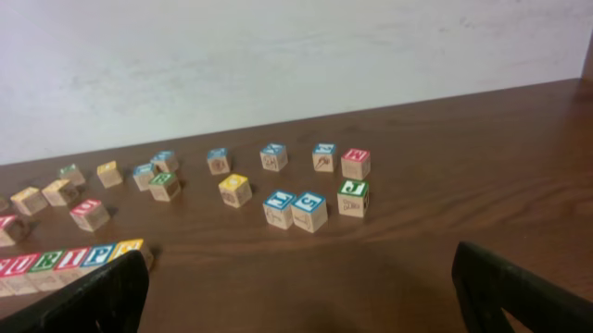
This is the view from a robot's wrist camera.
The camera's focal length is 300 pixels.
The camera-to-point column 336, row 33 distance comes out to 546 mm.
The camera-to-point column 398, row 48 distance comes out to 562 mm.
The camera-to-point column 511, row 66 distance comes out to 583 mm.
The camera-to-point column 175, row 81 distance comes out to 582 mm.
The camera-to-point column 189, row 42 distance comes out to 547 mm.
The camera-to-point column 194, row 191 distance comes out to 448 mm.
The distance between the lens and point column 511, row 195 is 338 mm.
